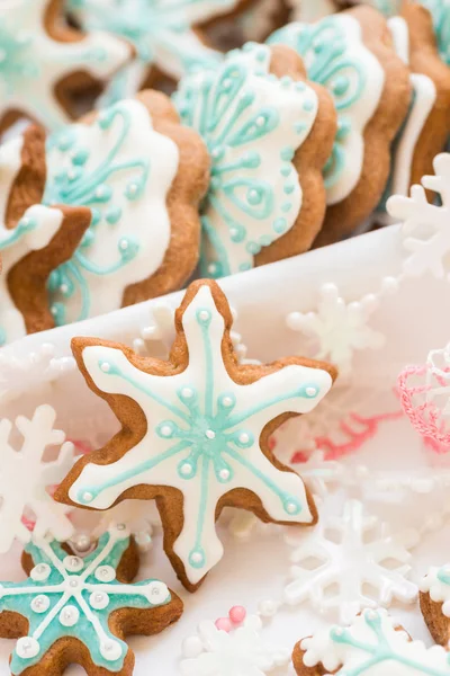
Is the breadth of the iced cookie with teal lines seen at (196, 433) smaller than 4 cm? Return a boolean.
False
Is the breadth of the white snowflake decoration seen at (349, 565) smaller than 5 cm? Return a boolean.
True
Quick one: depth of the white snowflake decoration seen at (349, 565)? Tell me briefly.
Roughly 30.0 cm.
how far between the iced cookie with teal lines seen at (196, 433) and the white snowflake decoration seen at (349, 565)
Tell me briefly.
Around 5.0 cm.
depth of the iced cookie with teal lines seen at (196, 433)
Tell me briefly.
About 29.5 cm.
